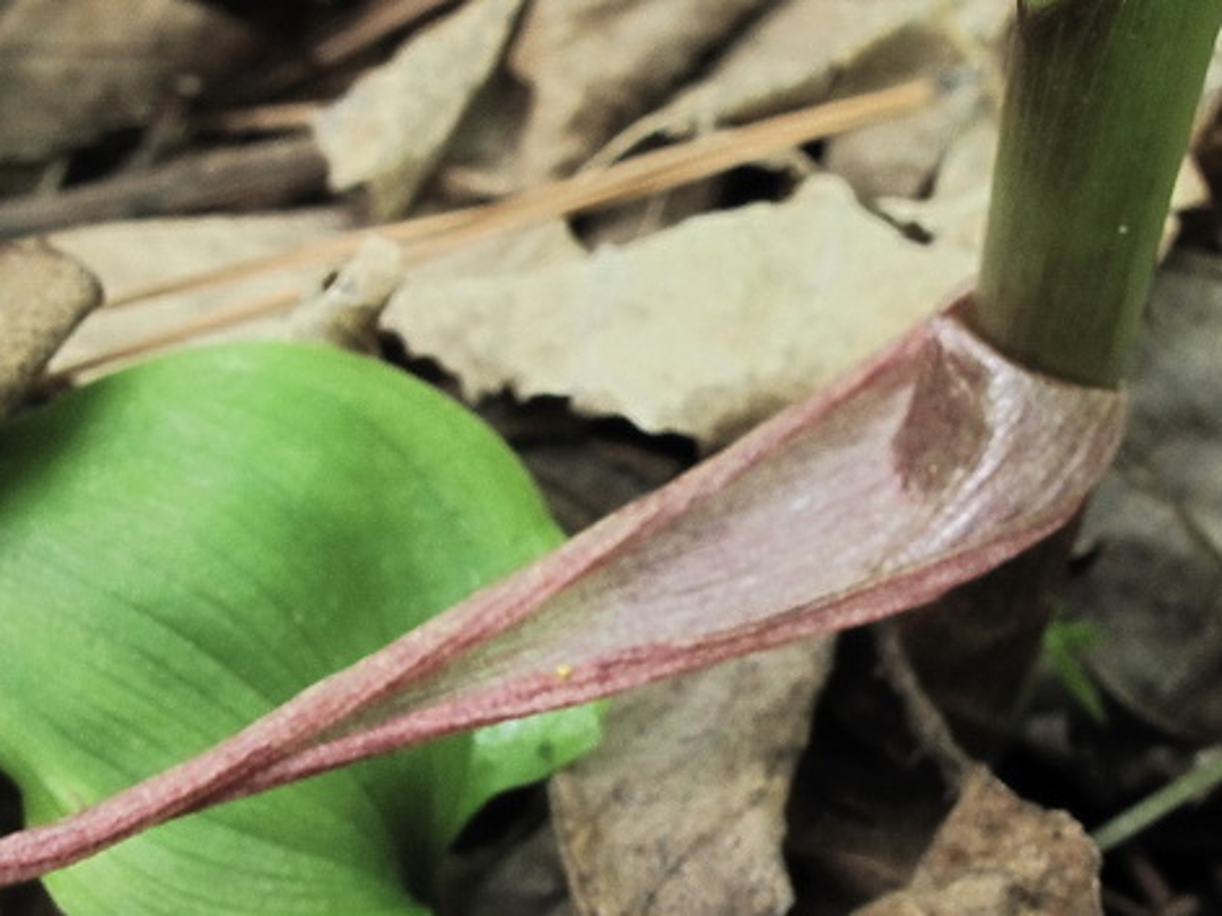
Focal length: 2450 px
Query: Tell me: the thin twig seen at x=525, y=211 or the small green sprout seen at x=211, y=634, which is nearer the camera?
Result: The small green sprout.
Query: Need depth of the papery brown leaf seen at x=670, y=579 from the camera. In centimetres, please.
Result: 14.8 centimeters.
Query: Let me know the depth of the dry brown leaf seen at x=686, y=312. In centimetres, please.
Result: 18.5 centimeters.
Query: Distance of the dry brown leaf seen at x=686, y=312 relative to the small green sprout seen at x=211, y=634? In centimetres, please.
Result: 4.7 centimeters.
